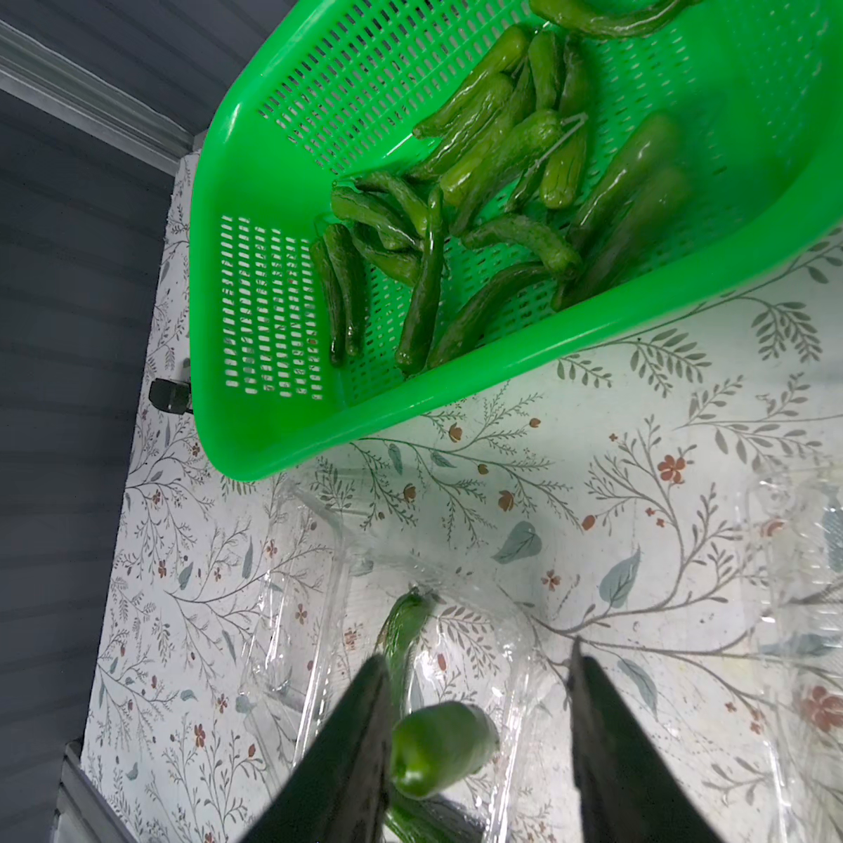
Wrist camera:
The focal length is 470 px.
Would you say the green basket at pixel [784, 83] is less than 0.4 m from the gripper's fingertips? yes
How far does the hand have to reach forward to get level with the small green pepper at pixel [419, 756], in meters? 0.043 m
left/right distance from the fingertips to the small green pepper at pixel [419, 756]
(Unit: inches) left by 1.0 in
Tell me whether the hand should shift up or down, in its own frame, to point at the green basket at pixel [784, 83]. up
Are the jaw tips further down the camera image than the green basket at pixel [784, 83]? yes
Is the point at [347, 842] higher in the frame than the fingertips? no
